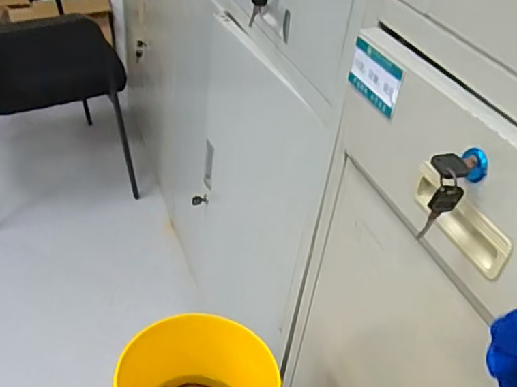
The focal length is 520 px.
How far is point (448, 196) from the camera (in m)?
0.366
